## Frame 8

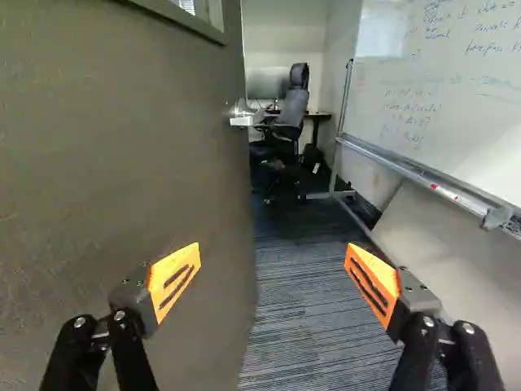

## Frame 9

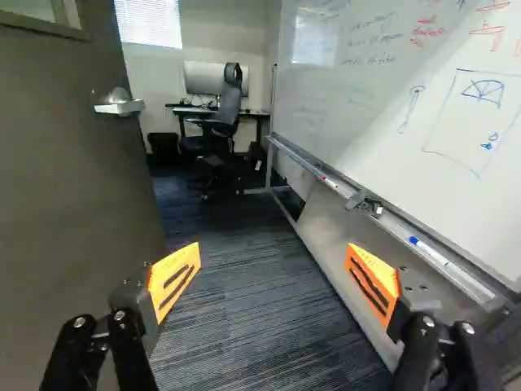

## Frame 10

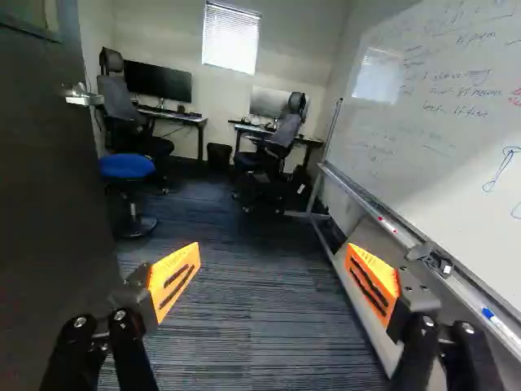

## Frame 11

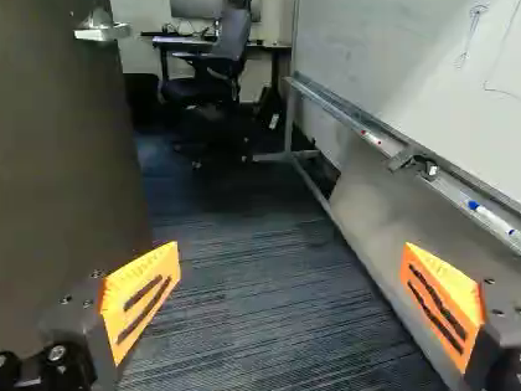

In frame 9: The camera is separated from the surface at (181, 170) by 265.9 cm.
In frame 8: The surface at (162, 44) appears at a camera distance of 25.2 cm.
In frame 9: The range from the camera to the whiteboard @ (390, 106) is 69.6 cm.
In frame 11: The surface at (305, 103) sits 255.1 cm from the camera.
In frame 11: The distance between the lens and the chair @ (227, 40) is 207.0 cm.
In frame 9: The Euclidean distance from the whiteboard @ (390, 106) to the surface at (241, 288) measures 118.0 cm.
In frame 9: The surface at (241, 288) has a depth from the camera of 119.8 cm.
